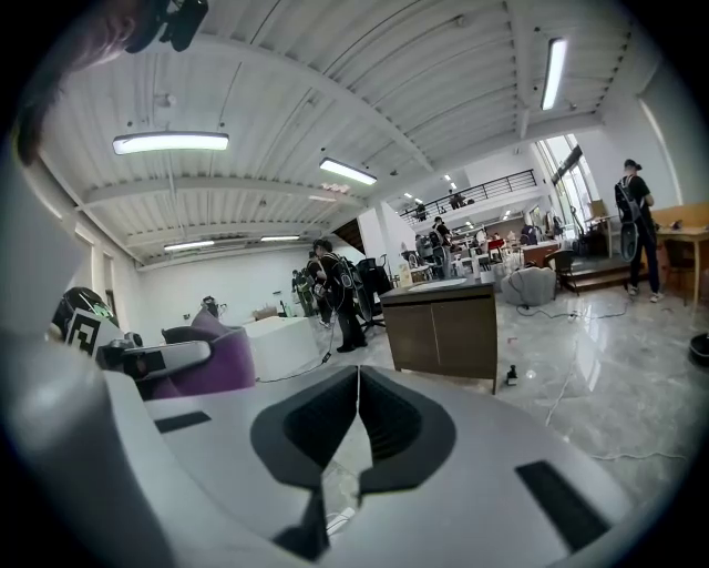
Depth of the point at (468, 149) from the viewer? 8.0 feet
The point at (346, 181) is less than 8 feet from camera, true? nope
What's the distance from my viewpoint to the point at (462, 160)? 8.5 feet
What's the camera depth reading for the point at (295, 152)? 6.7 feet
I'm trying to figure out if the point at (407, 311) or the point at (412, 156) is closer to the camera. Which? the point at (407, 311)
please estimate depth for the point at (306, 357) 6.9 feet
